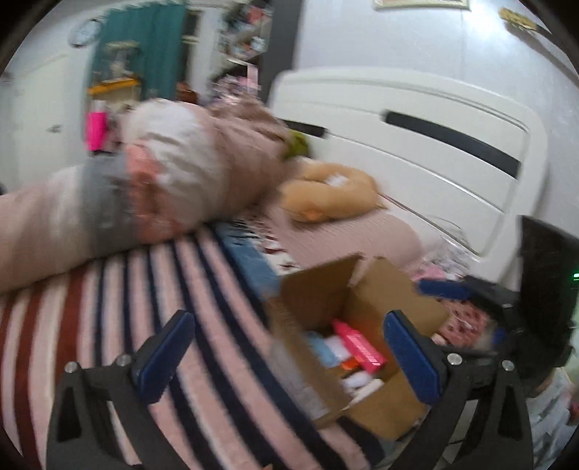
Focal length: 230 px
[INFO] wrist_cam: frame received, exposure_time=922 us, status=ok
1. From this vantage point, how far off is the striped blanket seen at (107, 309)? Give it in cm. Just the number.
33.3
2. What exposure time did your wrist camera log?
922 us
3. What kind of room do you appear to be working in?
A bedroom
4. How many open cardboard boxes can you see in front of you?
There is one open cardboard box.
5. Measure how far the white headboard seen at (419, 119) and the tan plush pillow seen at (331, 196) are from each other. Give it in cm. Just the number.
45.8
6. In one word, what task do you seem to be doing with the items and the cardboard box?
Packing
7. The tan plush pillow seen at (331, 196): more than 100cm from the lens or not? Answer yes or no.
No
